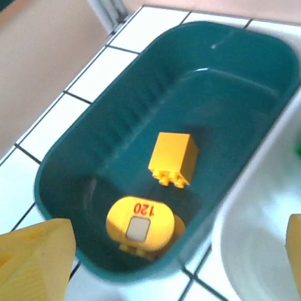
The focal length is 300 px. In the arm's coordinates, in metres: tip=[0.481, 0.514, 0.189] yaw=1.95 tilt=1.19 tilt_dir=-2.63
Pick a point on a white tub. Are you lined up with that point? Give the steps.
White tub: at (263, 202)
Going straight down, the gripper lands at: (235, 295)
Error right in the picture ≈ 0.025 m
Error up in the picture ≈ 0.072 m
Picture right, in the arm's axes = (cos(yaw), sin(yaw)) = (cos(1.95), sin(1.95)) = (-0.370, 0.929)
Picture up, in the arm's axes = (-sin(yaw), cos(yaw)) = (-0.929, -0.370)
Move = error right · picture right + error up · picture up = 0.025 · (-0.370, 0.929) + 0.072 · (-0.929, -0.370) = (-0.076, -0.003) m
New position = tip + move = (0.481, 0.514) + (-0.076, -0.003) = (0.405, 0.511) m
Length of the move = √((-0.076)² + (-0.003)²) = 0.076 m
Lined up (within 0.02 m)? 0.076 ≥ 0.02, so no
